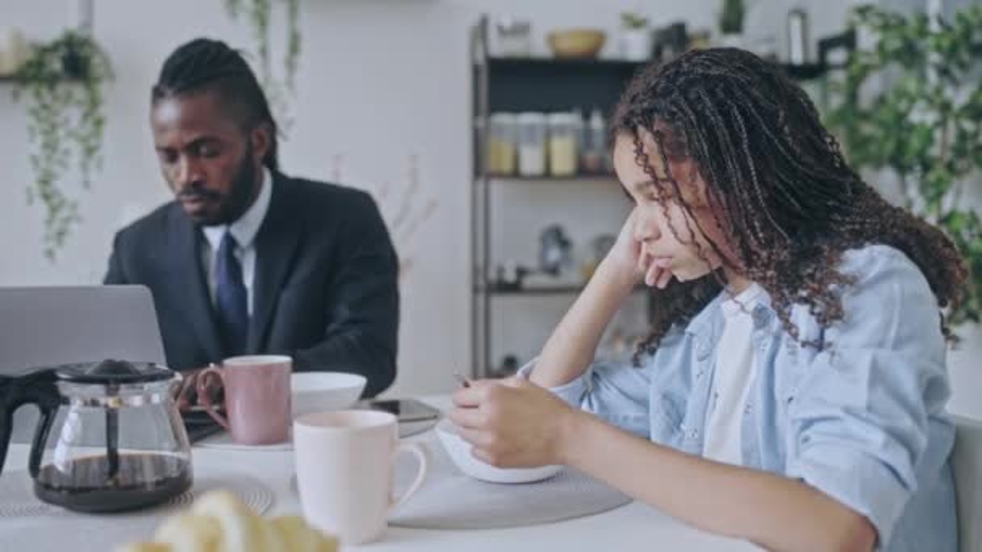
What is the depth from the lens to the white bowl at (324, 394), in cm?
118.3
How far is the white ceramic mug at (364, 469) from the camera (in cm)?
74.8
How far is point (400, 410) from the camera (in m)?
1.273
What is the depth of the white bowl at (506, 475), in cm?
93.1
